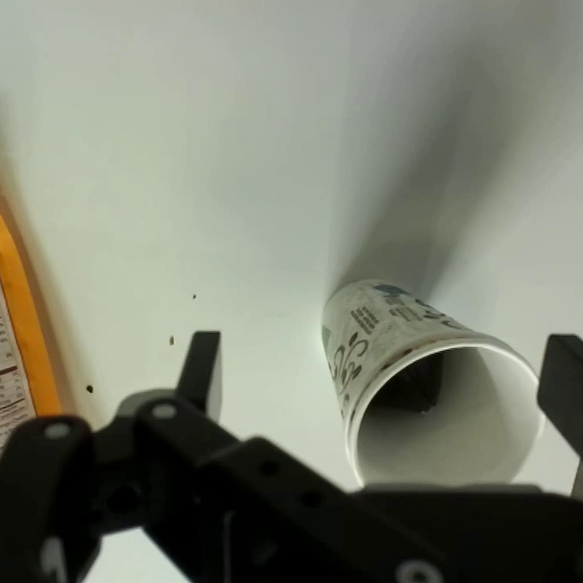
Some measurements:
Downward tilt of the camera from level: 68°
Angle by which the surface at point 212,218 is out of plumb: 90°
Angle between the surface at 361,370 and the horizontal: 82°
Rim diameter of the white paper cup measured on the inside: 3.0 in
